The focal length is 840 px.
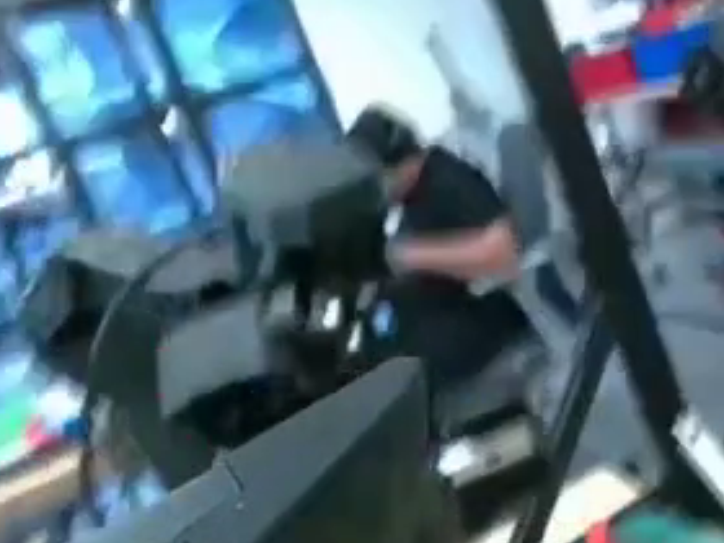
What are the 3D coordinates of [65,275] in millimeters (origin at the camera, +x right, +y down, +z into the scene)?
(-185, 2, 595)

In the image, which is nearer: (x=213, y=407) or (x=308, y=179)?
(x=213, y=407)

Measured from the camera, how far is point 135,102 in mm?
3386

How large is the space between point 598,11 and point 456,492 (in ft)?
11.23

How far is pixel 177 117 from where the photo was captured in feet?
11.13

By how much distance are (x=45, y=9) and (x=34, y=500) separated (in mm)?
2191

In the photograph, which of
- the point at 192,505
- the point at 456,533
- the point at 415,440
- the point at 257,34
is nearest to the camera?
the point at 192,505

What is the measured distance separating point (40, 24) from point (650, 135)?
2365mm

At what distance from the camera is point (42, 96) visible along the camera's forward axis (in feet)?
11.11

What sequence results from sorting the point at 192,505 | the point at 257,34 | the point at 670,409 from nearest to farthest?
1. the point at 192,505
2. the point at 670,409
3. the point at 257,34

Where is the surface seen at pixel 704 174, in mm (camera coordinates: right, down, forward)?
(1342, -383, 3110)

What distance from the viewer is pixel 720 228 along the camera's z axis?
311.8cm

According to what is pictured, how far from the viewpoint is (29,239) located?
11.344 feet

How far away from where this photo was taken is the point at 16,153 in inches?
134.41

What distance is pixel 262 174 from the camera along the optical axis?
0.37 m

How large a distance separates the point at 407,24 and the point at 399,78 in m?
0.20

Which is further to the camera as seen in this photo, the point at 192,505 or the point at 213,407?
the point at 213,407

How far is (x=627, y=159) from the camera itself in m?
3.42

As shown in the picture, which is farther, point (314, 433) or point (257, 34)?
point (257, 34)

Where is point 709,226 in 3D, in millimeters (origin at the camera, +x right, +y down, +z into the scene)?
(1390, -181, 3172)

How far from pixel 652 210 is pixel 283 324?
335.7cm

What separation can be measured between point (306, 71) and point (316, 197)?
3.11 metres

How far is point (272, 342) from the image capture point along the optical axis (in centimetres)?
30.5
